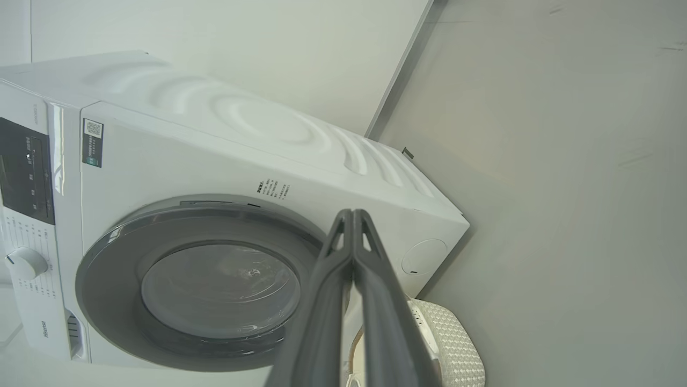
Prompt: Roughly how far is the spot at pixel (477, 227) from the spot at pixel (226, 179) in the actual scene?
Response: Somewhere around 44.2 cm.

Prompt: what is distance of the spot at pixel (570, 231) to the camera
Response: Estimated at 36.1 cm.

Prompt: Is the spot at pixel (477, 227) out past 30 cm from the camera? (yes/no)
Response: yes

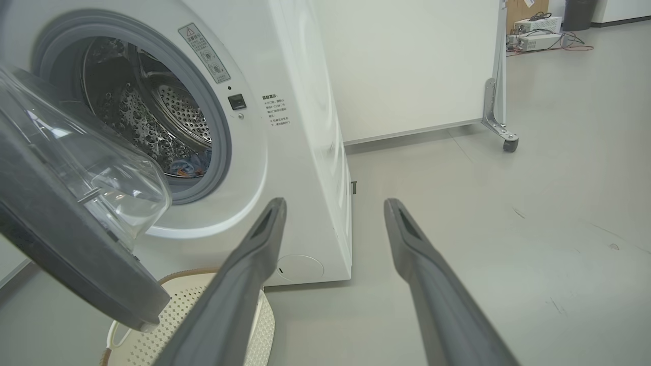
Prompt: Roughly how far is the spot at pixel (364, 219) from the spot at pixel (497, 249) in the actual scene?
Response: Somewhere around 33.1 cm.

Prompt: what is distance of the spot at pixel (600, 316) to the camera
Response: Estimated at 38.3 cm.

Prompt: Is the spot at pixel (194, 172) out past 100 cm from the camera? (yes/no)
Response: no

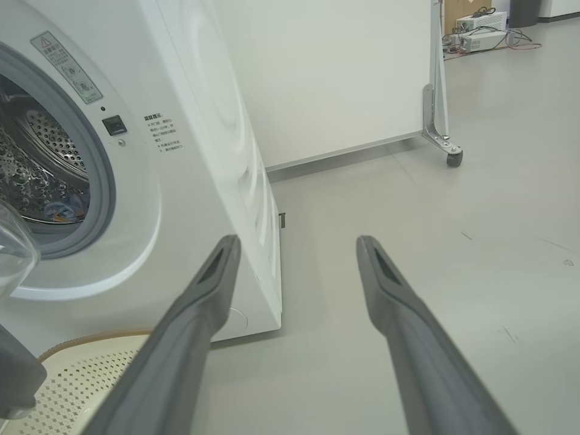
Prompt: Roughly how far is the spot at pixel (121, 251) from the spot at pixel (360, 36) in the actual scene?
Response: Somewhere around 87.7 cm.

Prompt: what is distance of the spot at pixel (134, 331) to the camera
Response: Estimated at 50.0 cm.

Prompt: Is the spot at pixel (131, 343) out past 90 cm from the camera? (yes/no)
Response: no

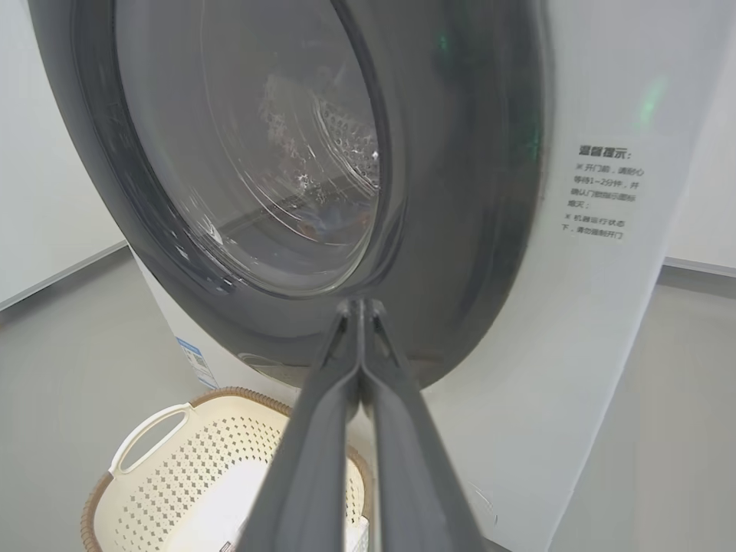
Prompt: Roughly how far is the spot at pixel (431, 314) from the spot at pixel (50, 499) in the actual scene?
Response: Somewhere around 61.3 cm.

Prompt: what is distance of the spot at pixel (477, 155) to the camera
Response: Estimated at 19.3 cm.

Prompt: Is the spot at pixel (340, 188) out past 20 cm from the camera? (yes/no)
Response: yes

